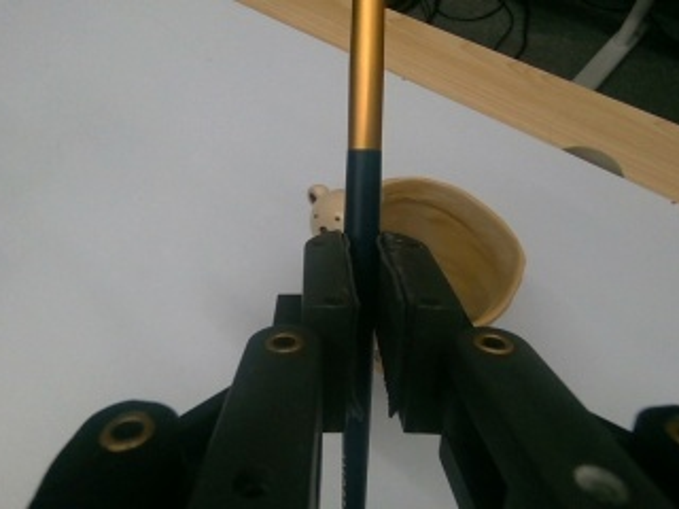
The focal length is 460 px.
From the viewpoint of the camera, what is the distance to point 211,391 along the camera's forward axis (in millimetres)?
239

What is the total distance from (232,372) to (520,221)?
0.641ft

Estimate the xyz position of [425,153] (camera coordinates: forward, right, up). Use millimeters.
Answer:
(322, 59, 70)

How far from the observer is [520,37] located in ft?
4.977

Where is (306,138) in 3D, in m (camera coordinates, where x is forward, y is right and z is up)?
(0.332, -0.024, 0.083)

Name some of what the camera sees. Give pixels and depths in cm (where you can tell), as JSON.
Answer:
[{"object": "cup", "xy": [467, 249], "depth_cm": 22.4}, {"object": "stick", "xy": [366, 96]}]

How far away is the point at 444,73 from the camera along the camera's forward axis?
0.397m

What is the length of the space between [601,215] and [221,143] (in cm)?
25.8

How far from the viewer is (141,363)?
0.810 ft

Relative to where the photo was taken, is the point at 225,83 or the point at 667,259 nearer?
the point at 667,259

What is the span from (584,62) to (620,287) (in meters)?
1.460

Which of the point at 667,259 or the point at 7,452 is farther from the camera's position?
the point at 667,259

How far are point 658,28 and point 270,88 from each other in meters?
1.717

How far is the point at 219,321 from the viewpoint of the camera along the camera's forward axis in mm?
259

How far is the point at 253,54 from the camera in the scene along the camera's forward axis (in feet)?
1.261

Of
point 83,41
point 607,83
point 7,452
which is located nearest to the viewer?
point 7,452

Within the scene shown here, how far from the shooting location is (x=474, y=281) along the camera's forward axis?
0.763ft

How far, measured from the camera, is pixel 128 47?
392 millimetres
